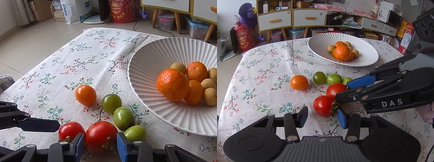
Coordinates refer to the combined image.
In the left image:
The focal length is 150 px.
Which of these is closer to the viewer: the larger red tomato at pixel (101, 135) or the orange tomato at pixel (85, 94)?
the larger red tomato
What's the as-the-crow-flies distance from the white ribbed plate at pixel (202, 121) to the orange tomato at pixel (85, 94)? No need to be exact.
roughly 162 mm
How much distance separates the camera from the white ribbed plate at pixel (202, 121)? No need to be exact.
roughly 145 mm
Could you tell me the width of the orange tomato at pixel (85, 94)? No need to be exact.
roughly 37 mm
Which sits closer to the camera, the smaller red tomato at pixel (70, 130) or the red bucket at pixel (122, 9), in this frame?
the smaller red tomato
